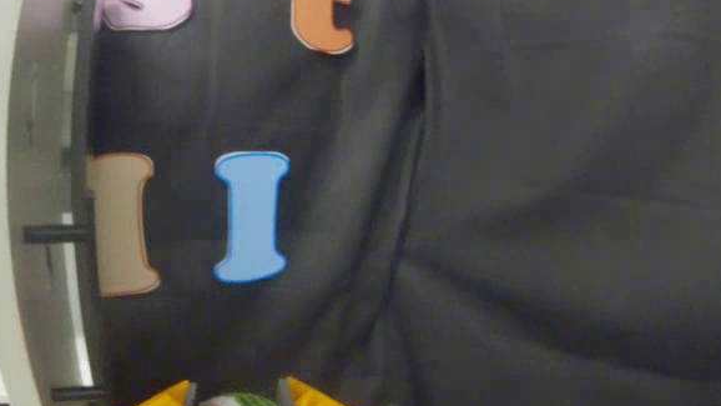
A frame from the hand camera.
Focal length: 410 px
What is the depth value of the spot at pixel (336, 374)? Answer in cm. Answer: 90.4 centimetres
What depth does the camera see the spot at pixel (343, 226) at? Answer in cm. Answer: 77.0 centimetres
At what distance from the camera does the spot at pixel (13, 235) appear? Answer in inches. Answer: 3.7 inches
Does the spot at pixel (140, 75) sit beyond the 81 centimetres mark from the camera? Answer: no
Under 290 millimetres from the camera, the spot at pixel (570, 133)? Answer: no
